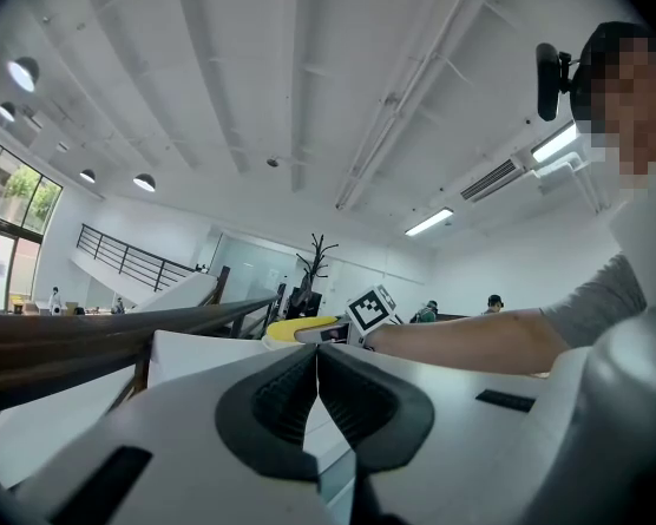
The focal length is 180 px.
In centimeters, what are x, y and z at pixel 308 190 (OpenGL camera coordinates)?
(-46.7, 178.2, -417.9)

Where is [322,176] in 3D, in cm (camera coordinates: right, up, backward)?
(-9.6, 182.6, -353.5)

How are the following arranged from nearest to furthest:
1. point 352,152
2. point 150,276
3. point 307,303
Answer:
point 307,303 < point 352,152 < point 150,276

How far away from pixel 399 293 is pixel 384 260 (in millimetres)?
912

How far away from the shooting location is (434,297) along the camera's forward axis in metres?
4.066

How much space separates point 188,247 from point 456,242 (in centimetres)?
644.2

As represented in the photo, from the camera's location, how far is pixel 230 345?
327 mm

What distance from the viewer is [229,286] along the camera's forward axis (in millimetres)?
4749

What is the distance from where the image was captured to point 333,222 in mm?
4288

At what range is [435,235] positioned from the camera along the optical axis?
12.691 ft

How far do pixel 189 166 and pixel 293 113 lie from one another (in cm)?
334.4

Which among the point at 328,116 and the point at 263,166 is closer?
the point at 328,116

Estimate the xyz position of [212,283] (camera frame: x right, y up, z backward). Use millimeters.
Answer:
(-2337, -450, -3205)

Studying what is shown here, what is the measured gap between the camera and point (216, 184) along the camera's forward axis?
12.692ft

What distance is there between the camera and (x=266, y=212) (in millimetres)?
4063

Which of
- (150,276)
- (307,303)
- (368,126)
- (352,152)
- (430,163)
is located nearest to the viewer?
(307,303)

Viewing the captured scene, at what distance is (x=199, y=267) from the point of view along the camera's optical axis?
4.550m

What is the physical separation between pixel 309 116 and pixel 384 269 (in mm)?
3557

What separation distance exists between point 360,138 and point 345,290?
3159 millimetres

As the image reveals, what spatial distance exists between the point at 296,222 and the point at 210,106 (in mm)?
2950

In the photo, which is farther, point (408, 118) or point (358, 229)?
point (358, 229)

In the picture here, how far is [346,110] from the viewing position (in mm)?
1973

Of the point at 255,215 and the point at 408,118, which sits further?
the point at 255,215
